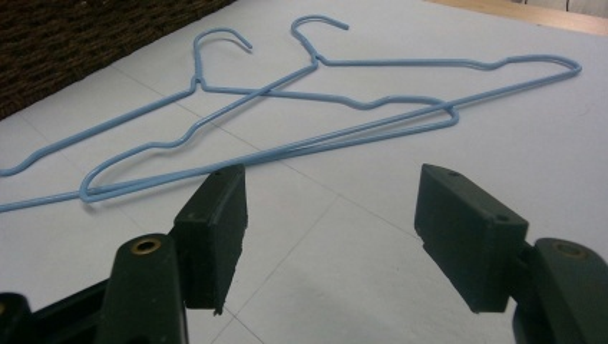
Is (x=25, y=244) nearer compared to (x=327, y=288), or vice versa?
(x=327, y=288)

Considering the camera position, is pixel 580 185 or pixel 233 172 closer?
pixel 233 172

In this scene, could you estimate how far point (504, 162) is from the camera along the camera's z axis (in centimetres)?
20.8

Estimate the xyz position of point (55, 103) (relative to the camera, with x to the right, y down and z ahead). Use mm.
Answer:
(-228, -62, 285)

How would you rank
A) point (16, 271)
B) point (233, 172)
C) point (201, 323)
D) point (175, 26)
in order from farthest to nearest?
point (175, 26) → point (16, 271) → point (201, 323) → point (233, 172)

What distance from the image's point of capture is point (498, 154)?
21.3cm

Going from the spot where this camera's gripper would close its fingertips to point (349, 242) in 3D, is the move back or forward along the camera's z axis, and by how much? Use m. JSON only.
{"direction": "forward", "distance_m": 0.065}

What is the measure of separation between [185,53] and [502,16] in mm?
372

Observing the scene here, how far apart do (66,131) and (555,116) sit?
38.9 cm

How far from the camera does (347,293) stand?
159mm

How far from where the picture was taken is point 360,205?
0.193 meters

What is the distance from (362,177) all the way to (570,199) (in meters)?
0.124

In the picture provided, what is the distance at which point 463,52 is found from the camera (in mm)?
297

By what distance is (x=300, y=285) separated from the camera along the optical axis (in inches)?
6.42

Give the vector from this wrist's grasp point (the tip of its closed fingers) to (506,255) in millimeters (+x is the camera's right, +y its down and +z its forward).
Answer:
(37, 12, -43)

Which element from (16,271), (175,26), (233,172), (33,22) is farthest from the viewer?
(175,26)

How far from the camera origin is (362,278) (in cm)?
16.4

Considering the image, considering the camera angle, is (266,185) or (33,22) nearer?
(266,185)

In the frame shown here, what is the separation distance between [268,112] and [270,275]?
5.43 inches

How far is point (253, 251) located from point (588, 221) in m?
0.192

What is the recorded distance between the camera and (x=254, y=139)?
0.237 meters

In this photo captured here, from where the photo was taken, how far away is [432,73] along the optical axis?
278mm

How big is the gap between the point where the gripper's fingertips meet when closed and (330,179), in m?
0.096

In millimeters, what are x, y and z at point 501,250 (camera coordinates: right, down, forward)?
(44, 18, 69)

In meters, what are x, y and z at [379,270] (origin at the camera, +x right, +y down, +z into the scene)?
(0.040, 0.053, 0.166)

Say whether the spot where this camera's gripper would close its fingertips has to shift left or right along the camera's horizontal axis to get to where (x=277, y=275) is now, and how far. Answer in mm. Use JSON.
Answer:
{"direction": "left", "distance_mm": 23}

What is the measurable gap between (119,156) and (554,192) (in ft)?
0.960
